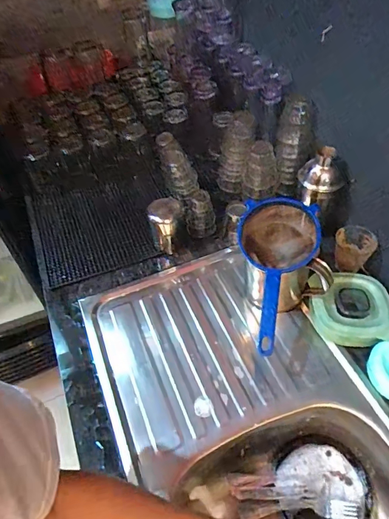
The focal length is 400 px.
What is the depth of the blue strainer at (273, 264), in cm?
67.1
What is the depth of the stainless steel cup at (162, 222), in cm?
82.7
